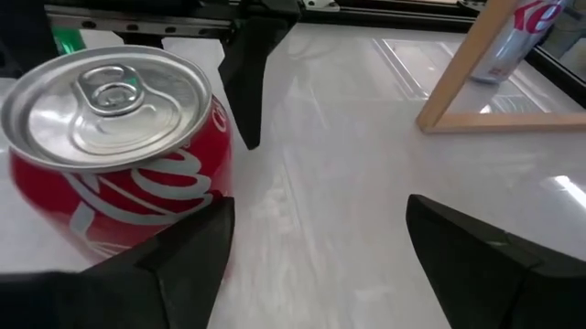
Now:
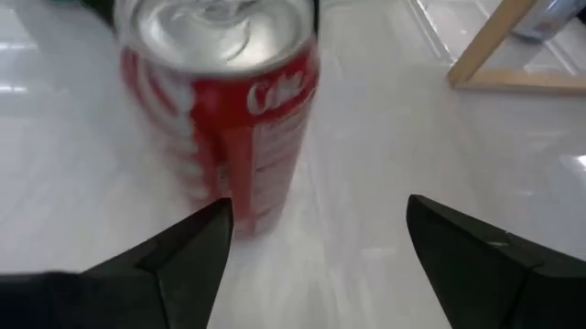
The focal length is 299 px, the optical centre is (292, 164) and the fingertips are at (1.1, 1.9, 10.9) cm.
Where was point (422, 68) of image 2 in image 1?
[395, 108]
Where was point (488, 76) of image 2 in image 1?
[453, 120]
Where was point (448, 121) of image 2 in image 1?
[423, 163]
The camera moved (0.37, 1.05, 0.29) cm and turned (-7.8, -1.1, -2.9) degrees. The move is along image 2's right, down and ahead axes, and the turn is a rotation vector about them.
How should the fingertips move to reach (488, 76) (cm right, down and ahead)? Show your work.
In image 1: (453, 120)
Lens distortion: too large to triangulate
Depth ≈ 28.2 cm
Right of the camera ≈ 18.8 cm
Down from the camera ≈ -8.4 cm
From the fingertips = (right, down, depth) - fingertips = (18.8, -8.4, 28.2) - (1.1, 1.9, 10.9) = (17.7, -10.3, 17.3) cm
Between the fingers? no
